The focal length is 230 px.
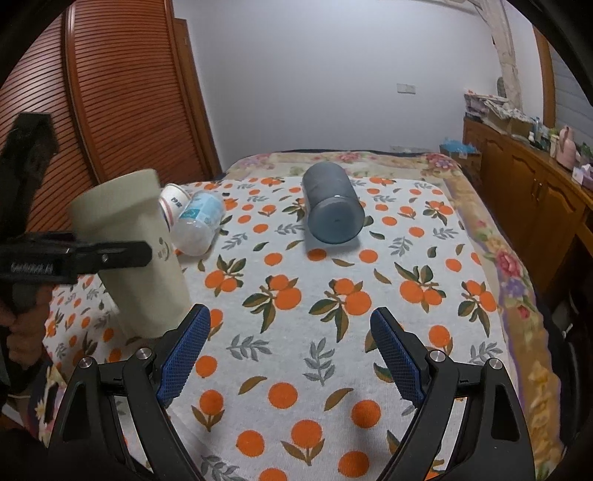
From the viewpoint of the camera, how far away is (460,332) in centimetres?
14.6

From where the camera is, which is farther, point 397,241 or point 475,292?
point 397,241

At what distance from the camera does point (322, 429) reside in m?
0.115

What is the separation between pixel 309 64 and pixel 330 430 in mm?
2263

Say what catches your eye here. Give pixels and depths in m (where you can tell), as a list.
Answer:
- blue-grey cup (332, 207): 0.227 m
- orange-print cloth (334, 333): 0.175 m
- clear plastic cup (198, 222)
- wooden sideboard (534, 192)

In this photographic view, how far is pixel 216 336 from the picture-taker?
7.34 inches

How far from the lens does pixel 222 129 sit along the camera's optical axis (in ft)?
7.106

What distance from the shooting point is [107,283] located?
5.26 inches

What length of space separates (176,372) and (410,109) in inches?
89.99

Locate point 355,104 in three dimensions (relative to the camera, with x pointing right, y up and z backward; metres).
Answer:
(0.586, 1.271, -1.716)

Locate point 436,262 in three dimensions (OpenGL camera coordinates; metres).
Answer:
(0.159, -0.019, -0.212)

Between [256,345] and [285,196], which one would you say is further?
[285,196]

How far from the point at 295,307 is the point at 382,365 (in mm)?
92

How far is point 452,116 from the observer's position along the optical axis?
4.825 feet

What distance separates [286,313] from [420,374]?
146mm

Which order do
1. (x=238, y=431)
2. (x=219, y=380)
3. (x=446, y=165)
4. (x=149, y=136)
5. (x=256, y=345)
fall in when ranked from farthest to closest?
(x=446, y=165) → (x=149, y=136) → (x=256, y=345) → (x=219, y=380) → (x=238, y=431)

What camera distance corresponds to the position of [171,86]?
92.5 centimetres

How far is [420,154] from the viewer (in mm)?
1153
